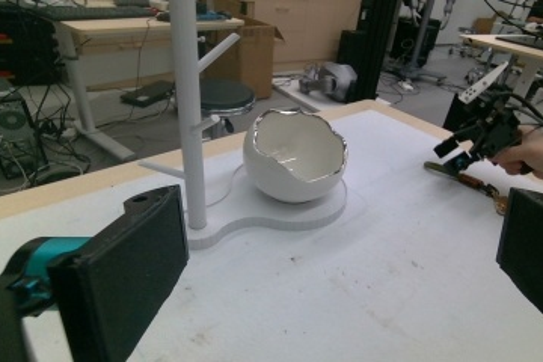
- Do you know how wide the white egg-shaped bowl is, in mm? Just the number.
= 133
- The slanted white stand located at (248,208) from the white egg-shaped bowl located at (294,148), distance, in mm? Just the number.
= 113
